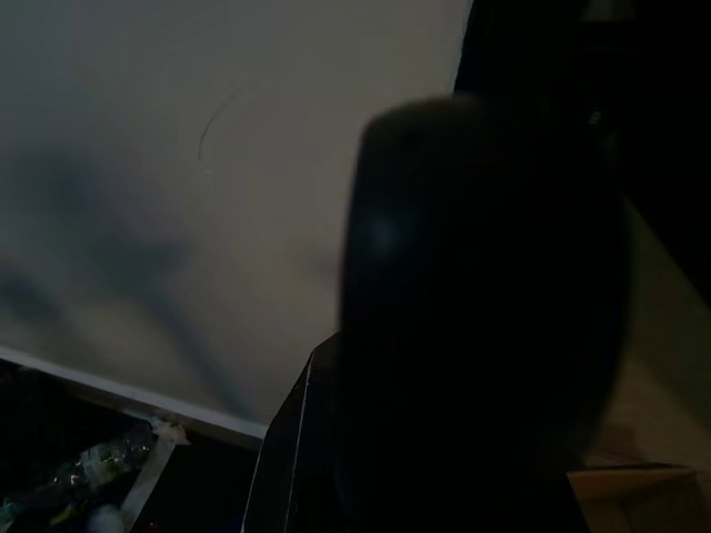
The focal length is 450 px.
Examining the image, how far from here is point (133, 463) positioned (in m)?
0.60

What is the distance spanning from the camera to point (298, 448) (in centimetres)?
6.8

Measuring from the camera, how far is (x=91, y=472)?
0.58 m

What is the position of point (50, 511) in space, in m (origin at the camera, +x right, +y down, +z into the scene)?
(-0.386, 0.318, 0.565)

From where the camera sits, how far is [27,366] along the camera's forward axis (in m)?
0.62

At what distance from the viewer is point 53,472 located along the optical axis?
1.887ft

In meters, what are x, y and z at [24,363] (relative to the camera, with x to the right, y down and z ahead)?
(-0.456, 0.143, 0.614)

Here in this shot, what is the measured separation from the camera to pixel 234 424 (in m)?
0.58

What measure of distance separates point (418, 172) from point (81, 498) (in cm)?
70.7

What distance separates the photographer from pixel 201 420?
1.948 feet

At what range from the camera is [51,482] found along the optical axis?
22.38 inches

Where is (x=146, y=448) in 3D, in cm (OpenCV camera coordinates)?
(-29.0, 26.0, 61.5)

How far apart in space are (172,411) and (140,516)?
5.31 inches

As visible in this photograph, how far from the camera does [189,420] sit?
0.61 meters
